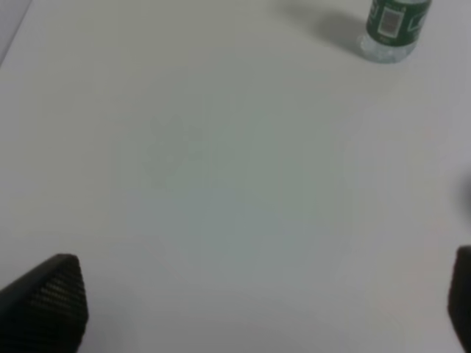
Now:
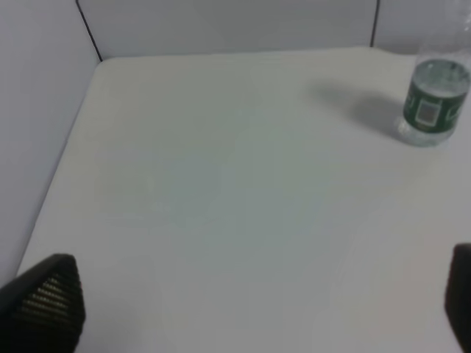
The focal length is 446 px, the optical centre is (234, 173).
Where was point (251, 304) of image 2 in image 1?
[206, 196]
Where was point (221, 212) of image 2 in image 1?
[178, 115]
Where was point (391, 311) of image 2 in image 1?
[344, 203]
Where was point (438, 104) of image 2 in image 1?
[402, 12]
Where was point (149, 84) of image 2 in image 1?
out of view
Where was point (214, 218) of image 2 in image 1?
[171, 119]
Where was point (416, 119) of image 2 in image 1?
[379, 31]
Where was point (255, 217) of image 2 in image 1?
[214, 119]
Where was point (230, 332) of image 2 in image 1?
[183, 220]
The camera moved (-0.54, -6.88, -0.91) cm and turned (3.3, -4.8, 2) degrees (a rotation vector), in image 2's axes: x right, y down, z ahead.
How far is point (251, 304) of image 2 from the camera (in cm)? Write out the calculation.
Same point in image 1: (206, 196)
Lens distortion: small
Without the rotation = (206, 196) rotated by (-3.3, 4.8, -2) degrees = (245, 222)
Disparity in y = 222 − 304 = -82 px
Pixels from centre = 222 − 173 = 49 px
Depth = (focal length × move down − pixels from centre × move ahead) / disparity = (446 × (-6.88) − 49 × (-0.91)) / (-82) = (-3068.48 − (-44.59)) / (-82) = -3023.89 / (-82) = 36.9 cm
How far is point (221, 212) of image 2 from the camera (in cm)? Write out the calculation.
Same point in image 1: (178, 115)
Lens distortion: small
Without the rotation = (178, 115) rotated by (-3.3, 4.8, -2) degrees = (214, 143)
Disparity in y = 143 − 212 = -69 px
Pixels from centre = 143 − 173 = -30 px
Depth = (focal length × move down − pixels from centre × move ahead) / disparity = (446 × (-6.88) − (-30) × (-0.91)) / (-69) = (-3068.48 − 27.3) / (-69) = -3095.78 / (-69) = 44.9 cm
